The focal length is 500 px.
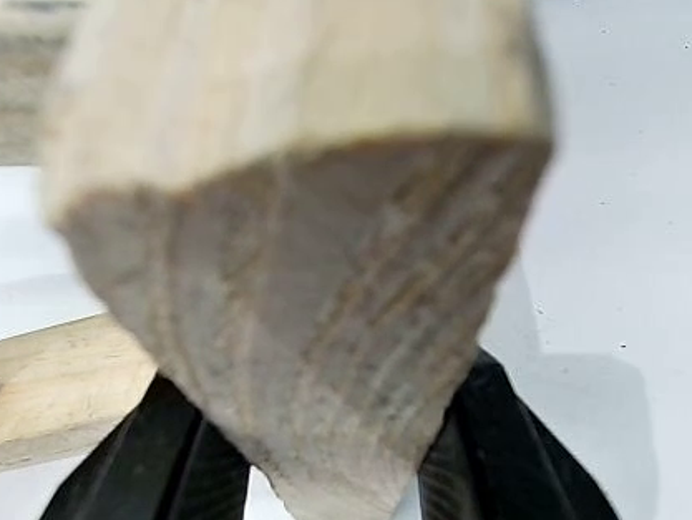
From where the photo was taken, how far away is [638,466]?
0.130m

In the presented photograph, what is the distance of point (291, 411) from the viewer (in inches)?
2.39

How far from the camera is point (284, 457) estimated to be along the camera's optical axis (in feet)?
0.233

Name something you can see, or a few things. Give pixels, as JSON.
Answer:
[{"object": "seat board", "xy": [299, 221]}]

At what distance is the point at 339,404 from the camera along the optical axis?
0.197 ft

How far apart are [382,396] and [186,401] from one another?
0.026 meters

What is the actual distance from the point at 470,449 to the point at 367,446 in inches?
0.62

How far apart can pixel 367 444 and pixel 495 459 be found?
18 mm

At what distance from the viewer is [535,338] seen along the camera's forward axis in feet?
0.512

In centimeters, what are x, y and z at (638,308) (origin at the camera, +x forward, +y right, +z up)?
(15.6, 9.1, -1.5)

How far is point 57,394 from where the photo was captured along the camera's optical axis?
156 millimetres

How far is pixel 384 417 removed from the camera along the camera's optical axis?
63 millimetres

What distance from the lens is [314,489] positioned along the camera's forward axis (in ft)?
0.279

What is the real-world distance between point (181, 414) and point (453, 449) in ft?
0.116

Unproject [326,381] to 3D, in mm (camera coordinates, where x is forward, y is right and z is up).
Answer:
(57, -2, -14)
